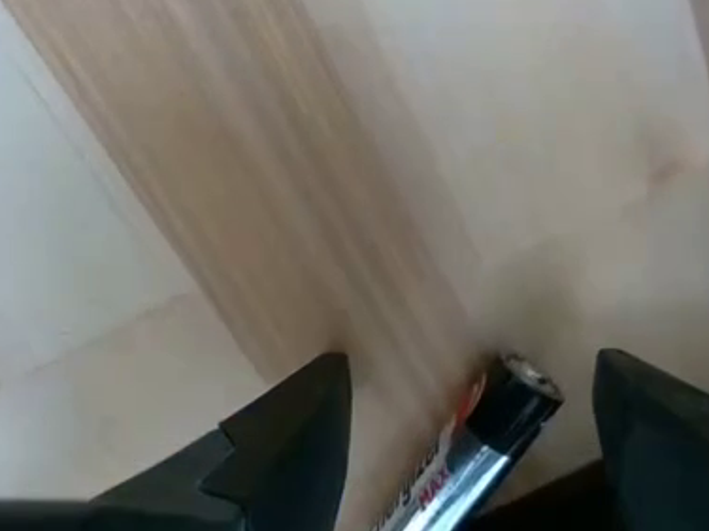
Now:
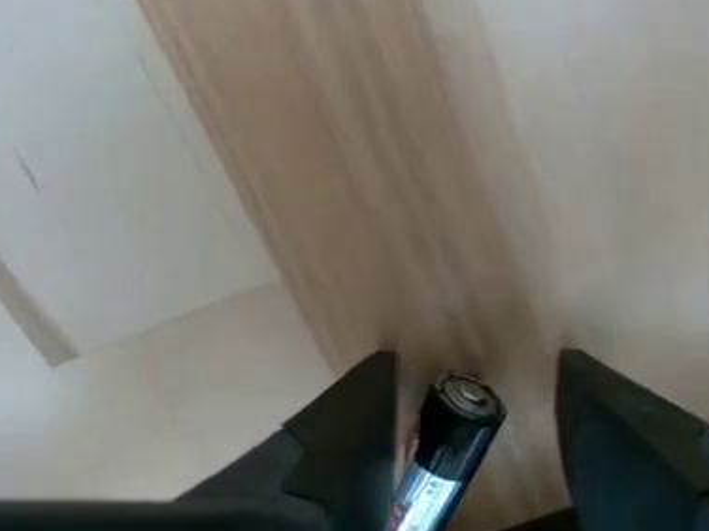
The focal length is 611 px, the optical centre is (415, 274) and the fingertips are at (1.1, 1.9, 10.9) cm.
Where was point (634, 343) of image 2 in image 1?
[568, 319]
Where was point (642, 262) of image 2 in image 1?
[558, 236]
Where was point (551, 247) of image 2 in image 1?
[466, 228]
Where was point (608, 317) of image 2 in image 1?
[535, 298]
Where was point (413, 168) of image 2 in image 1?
[321, 170]
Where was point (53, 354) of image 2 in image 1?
out of view
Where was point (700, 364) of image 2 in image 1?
[636, 333]
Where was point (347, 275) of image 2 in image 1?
[263, 275]
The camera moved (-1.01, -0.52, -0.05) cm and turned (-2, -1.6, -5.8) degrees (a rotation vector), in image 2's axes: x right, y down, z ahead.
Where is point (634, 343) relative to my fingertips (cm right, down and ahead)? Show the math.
Match in image 1: (568, 319)
Lens distortion: small
With the camera's turn undone = (568, 319) rotated by (2, 1.6, 5.8) degrees = (582, 314)
Disparity in x = 582 − 634 = -52 px
Pixels from centre = 582 − 415 = 167 px
Depth = (focal length × move right − pixels from centre × move ahead) / disparity = (611 × (-1.01) − 167 × (-0.05)) / (-52) = (-617.11 − (-8.35)) / (-52) = -608.76 / (-52) = 11.7 cm
Right of the camera = (x − centre x) × depth / focal length = (634 − 415) × 11.7 / 611 = 4.2 cm
Down from the camera = (y − centre y) × depth / focal length = (343 − 274) × 11.7 / 611 = 1.3 cm
From the fingertips = (right, down, depth) − fingertips = (4.2, 1.3, 11.7) − (1.1, 1.9, 10.9) = (3.1, -0.6, 0.8) cm
Between the fingers? maybe
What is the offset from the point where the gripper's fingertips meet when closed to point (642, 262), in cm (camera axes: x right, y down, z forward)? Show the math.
Match in image 1: (558, 236)
Lens distortion: small
With the camera's turn undone = (558, 236) rotated by (2, 1.6, 5.8) degrees = (581, 230)
Disparity in x = 581 − 642 = -61 px
Pixels from centre = 581 − 415 = 166 px
Depth = (focal length × move right − pixels from centre × move ahead) / disparity = (611 × (-1.01) − 166 × (-0.05)) / (-61) = (-617.11 − (-8.3)) / (-61) = -608.81 / (-61) = 10.0 cm
Right of the camera = (x − centre x) × depth / focal length = (642 − 415) × 10.0 / 611 = 3.7 cm
Down from the camera = (y − centre y) × depth / focal length = (262 − 274) × 10.0 / 611 = -0.2 cm
From the fingertips = (right, down, depth) − fingertips = (3.7, -0.2, 10.0) − (1.1, 1.9, 10.9) = (2.6, -2.1, -0.9) cm
Between the fingers? no
